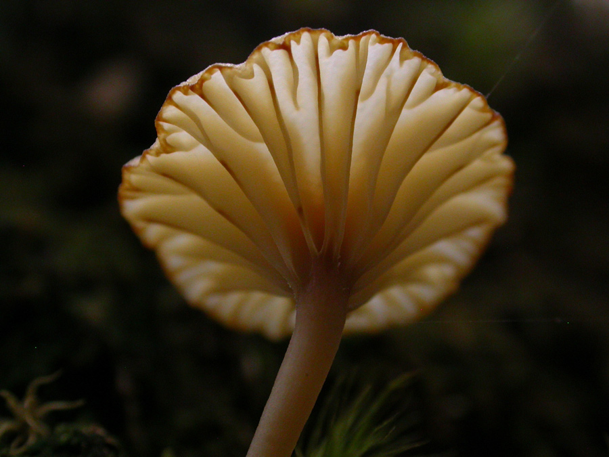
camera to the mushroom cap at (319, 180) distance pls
~3.4 cm
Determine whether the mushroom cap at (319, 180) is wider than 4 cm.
no
